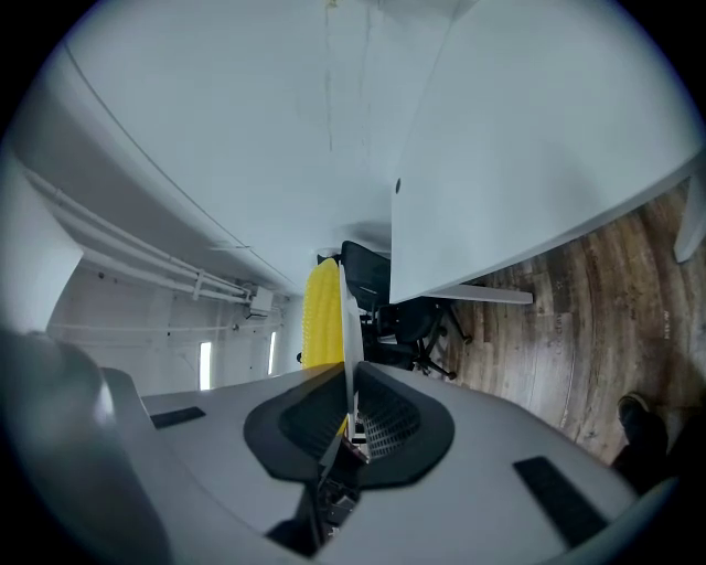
Q1. Pixel (224,266): how much farther than pixel (474,267)?
A1. around 2.54 m

Q2. Which of pixel (431,287) and pixel (376,356) is at the front, depth-wise?
A2. pixel (431,287)

Q3. Which is further off, pixel (431,219) or pixel (243,304)?
A3. pixel (243,304)

